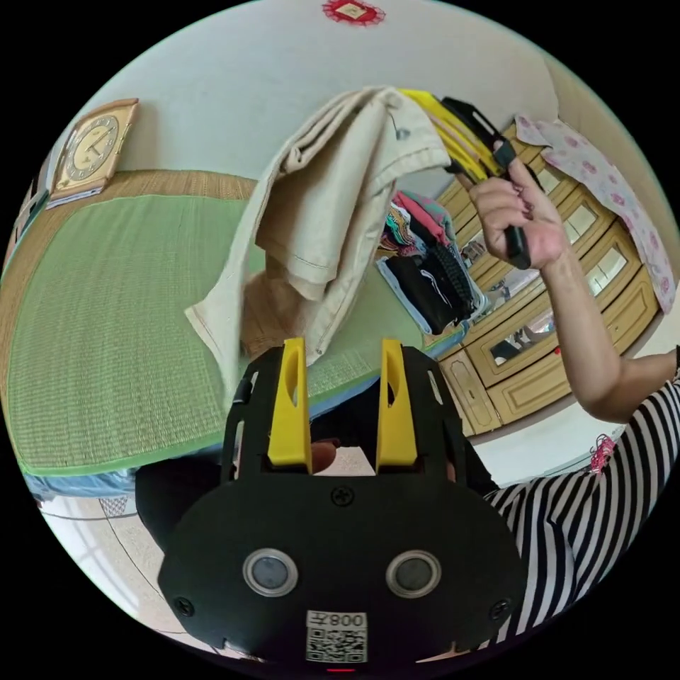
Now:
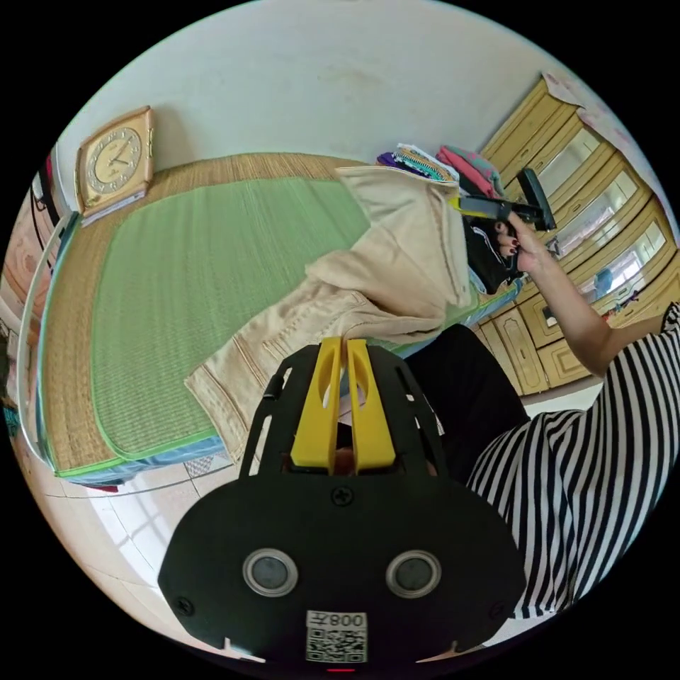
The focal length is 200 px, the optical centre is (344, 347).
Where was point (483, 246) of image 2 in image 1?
[430, 288]
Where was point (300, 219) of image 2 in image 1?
[231, 240]
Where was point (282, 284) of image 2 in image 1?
[185, 304]
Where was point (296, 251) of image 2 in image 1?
[214, 270]
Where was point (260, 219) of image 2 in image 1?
[189, 234]
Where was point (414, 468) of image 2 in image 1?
on the gripper
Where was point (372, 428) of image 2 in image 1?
moved
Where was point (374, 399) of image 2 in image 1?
moved
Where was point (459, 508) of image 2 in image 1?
on the gripper
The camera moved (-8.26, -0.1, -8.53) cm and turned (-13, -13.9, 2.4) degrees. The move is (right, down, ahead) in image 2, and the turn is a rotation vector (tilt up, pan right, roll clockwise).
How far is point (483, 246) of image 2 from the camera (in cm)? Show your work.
Same point in image 1: (430, 288)
Lens distortion: too large to triangulate
Estimated depth ≈ 79.3 cm
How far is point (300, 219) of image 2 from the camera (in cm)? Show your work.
Same point in image 1: (231, 240)
Lens distortion: too large to triangulate
Estimated depth ≈ 52.4 cm
